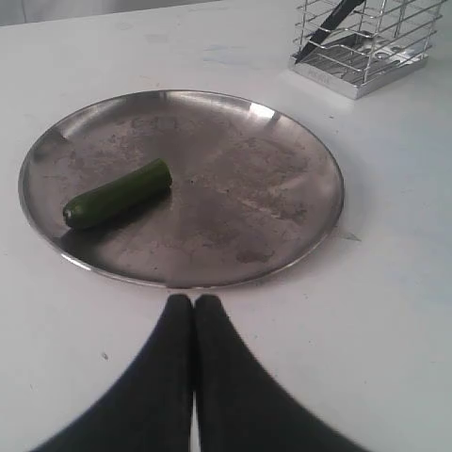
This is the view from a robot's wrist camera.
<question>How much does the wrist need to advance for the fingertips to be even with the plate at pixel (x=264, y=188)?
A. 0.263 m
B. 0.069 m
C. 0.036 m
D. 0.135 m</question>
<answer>A</answer>
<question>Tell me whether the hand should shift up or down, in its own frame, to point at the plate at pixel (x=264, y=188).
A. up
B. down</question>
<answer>B</answer>
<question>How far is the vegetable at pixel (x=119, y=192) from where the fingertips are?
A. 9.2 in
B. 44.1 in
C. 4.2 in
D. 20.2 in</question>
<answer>A</answer>
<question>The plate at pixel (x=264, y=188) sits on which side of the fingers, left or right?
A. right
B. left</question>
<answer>A</answer>
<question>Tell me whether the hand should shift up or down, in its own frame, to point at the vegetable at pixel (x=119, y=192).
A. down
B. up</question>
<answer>A</answer>
